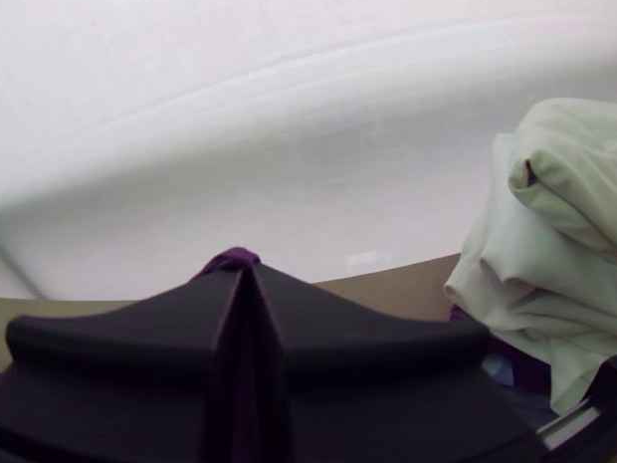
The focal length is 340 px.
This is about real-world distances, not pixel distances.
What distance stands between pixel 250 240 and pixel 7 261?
0.533 m

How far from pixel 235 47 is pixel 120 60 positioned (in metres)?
0.121

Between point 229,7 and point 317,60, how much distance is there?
98mm

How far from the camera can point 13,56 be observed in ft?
0.796

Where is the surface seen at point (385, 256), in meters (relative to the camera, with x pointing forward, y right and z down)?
(0.469, 0.108, 0.036)

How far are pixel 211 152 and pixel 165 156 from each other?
0.056 meters

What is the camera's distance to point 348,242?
1.489 feet

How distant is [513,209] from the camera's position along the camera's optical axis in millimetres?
176

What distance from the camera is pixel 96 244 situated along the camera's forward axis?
0.456 m

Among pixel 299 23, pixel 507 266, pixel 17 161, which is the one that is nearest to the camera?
pixel 507 266

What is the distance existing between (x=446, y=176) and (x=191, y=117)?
1.002ft

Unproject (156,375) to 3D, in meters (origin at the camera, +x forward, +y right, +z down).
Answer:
(0.037, -0.018, 0.018)

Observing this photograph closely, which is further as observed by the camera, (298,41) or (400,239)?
(400,239)

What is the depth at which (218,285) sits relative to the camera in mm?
79

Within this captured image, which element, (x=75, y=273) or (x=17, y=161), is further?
(x=75, y=273)

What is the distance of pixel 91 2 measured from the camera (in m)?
0.225

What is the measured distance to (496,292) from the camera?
190 millimetres

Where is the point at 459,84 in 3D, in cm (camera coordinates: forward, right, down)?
(31.9, 16.9, -14.9)

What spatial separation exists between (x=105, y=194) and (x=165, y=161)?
111 mm

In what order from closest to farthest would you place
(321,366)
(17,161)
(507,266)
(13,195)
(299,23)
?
(321,366) → (507,266) → (299,23) → (17,161) → (13,195)

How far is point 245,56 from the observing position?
28.8cm

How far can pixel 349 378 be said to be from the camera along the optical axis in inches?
1.61

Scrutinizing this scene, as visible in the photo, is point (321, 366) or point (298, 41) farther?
point (298, 41)
